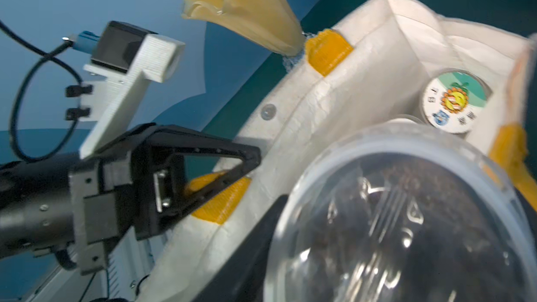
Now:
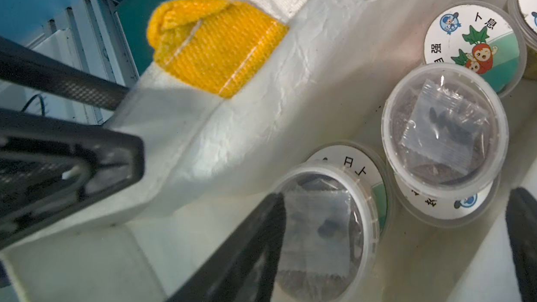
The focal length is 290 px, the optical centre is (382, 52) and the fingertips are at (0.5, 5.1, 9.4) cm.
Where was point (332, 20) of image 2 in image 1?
[281, 164]
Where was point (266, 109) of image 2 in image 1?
[246, 226]
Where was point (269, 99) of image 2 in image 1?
[247, 219]
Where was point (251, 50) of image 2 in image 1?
[231, 195]
